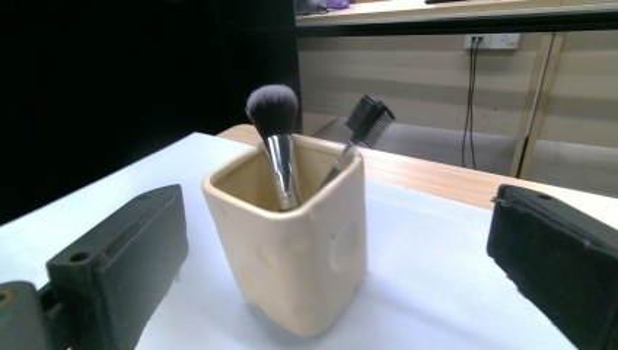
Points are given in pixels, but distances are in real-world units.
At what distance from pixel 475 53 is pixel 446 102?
218 millimetres

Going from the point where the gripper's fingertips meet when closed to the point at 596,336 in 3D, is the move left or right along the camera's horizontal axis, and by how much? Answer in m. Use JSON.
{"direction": "right", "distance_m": 0.048}

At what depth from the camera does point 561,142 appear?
3.899ft

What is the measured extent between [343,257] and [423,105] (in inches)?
52.79

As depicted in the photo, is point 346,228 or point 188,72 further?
point 188,72

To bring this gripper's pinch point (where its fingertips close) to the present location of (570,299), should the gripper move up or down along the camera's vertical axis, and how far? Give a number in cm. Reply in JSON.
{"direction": "down", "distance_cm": 2.0}

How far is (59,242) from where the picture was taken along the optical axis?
341 mm

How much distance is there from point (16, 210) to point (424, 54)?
153.7 centimetres

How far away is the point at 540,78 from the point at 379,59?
60.9 centimetres

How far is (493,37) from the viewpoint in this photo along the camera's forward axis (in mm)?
1118

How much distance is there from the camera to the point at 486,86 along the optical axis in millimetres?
1222

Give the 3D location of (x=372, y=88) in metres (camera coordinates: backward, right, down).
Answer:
(-1.499, 0.302, -0.408)

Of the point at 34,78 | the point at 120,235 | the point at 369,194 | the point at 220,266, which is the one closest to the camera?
the point at 120,235

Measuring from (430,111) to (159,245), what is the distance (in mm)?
1464

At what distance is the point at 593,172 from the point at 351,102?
107.2cm

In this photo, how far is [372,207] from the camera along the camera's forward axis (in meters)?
0.32

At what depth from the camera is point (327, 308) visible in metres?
0.20

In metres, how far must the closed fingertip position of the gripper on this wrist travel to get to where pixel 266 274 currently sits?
0.10

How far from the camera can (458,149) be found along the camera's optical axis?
1.42 metres

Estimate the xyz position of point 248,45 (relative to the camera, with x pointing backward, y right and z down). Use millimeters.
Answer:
(-1353, -257, -550)

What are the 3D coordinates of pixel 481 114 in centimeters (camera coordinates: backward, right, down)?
(-128.2, 70.4, -24.3)

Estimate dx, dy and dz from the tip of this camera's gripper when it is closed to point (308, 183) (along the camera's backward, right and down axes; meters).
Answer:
(-0.129, -0.009, 0.000)

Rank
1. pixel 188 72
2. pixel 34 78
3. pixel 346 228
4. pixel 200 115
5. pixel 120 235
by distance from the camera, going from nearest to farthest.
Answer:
1. pixel 120 235
2. pixel 346 228
3. pixel 34 78
4. pixel 188 72
5. pixel 200 115

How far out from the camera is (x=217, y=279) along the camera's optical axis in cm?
26.8

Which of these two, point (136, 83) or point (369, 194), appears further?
point (136, 83)

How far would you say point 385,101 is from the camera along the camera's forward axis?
1492 mm
